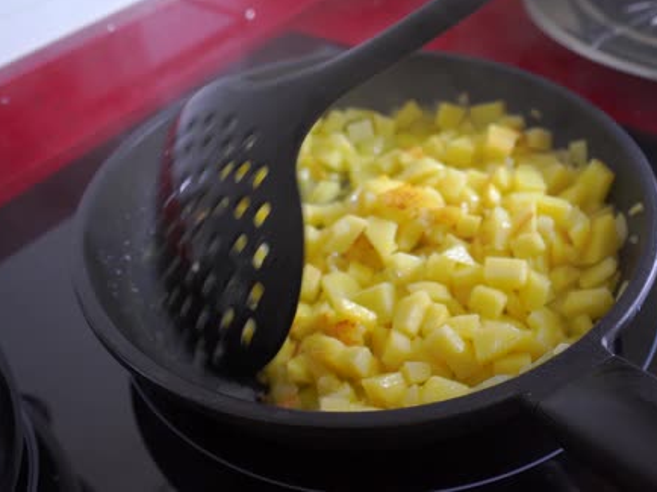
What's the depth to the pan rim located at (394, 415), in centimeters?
45.6 centimeters
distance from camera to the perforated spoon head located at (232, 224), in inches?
21.2 inches
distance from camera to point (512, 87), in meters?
0.679 meters
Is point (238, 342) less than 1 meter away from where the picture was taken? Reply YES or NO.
YES
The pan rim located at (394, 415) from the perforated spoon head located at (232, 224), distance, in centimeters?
13.2 centimeters
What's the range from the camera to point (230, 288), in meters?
0.531 meters
